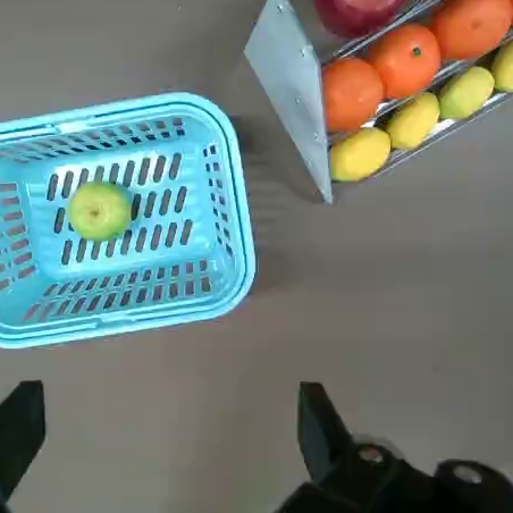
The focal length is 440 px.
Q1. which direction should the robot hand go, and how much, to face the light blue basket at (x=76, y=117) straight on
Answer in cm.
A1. 11.6 to the left; 14.2 up

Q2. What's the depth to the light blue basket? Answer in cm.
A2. 43.4

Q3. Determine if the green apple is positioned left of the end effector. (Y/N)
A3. Y.

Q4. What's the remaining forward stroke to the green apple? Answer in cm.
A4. 41.2

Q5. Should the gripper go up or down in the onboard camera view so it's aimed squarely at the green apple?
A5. up

